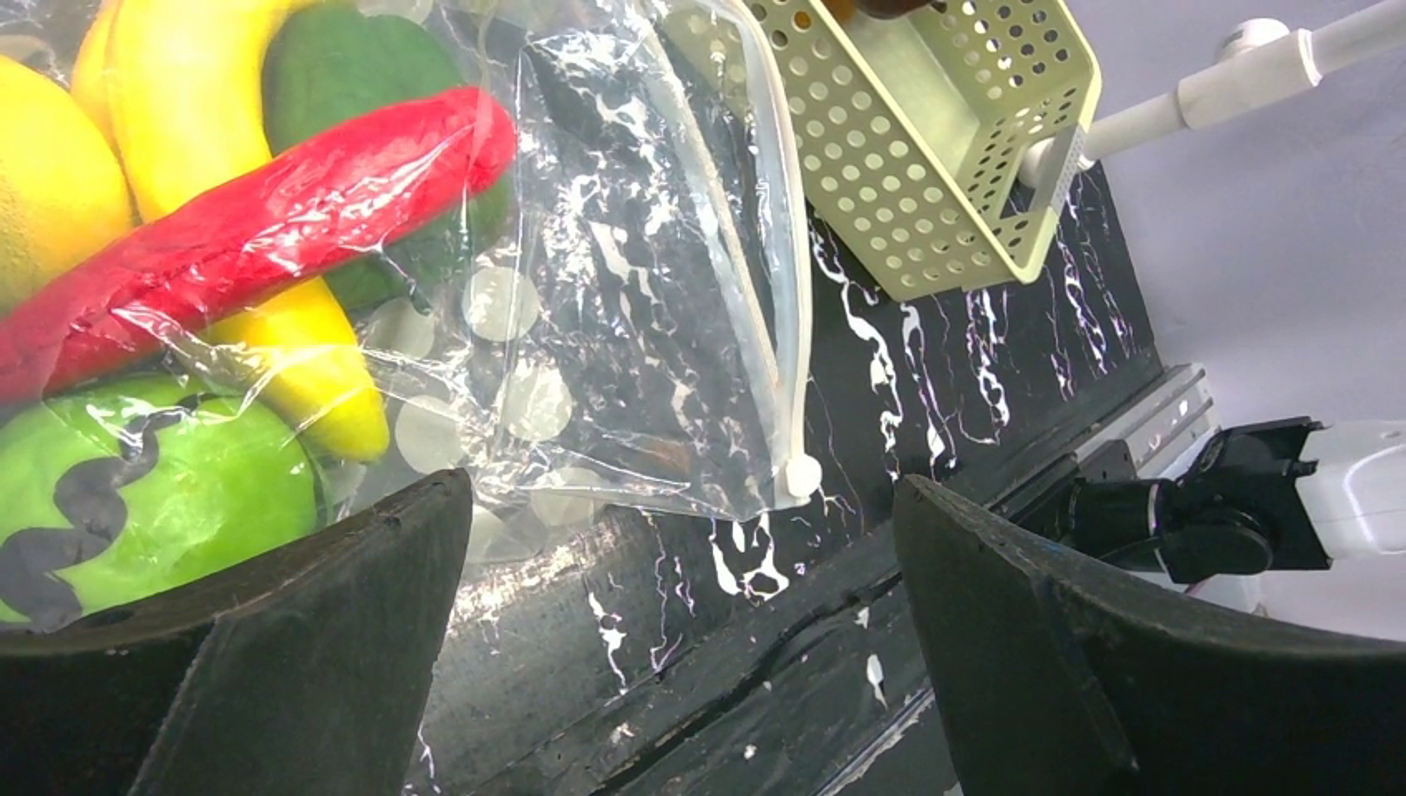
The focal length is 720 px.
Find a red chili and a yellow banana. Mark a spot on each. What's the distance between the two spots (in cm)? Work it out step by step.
Red chili: pixel (368, 181), depth ≈ 17.5 cm
Yellow banana: pixel (188, 45), depth ≈ 17.8 cm
Gap across the image ≈ 5.9 cm
Depth gap = 17.8 - 17.5 = 0.3 cm
Total distance = √(gap across the image² + depth gap²) = √(5.9² + 0.3²) = 5.9 cm
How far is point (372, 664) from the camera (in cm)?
10.5
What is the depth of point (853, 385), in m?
0.403
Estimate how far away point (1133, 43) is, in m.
0.637
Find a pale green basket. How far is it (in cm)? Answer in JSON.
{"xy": [929, 92], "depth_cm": 48.5}
